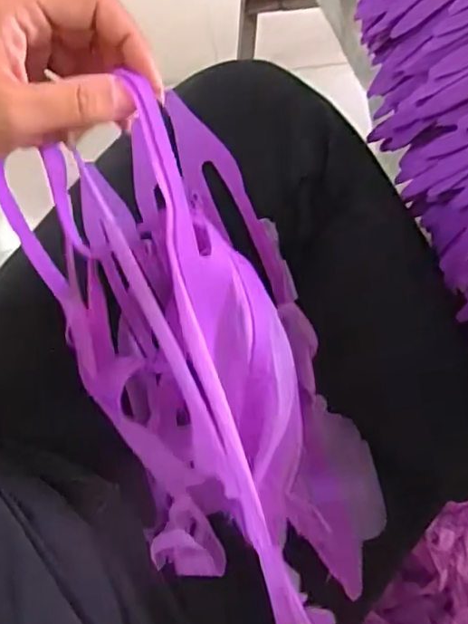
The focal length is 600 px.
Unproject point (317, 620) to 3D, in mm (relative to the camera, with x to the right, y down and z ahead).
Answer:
(49, 182, 342)

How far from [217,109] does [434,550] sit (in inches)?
23.84

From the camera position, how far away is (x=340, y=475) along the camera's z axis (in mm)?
437

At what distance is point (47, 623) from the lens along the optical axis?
0.29 m

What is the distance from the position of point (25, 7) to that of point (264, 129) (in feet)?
0.76

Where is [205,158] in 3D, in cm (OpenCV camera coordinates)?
(-1.9, -9.7, 39.0)

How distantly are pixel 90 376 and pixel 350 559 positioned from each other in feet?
0.74

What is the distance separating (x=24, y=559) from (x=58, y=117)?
0.735 ft

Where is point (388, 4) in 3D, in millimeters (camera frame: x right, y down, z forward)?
(102, -203, 425)

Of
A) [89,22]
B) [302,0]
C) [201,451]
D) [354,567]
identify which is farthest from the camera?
[302,0]

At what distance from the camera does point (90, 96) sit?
0.887 feet

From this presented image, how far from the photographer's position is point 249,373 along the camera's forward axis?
34.6cm

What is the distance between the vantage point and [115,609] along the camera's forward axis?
328mm

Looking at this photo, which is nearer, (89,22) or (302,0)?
(89,22)

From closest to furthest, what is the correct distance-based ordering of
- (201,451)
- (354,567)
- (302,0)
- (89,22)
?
(89,22) < (201,451) < (354,567) < (302,0)

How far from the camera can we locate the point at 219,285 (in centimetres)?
32.4

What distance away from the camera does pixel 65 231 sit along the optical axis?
341 millimetres

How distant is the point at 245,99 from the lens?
1.479ft

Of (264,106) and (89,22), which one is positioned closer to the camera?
(89,22)

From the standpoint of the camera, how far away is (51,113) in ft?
0.86

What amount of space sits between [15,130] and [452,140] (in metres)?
0.27

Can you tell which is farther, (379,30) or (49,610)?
(379,30)

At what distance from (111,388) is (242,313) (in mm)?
102
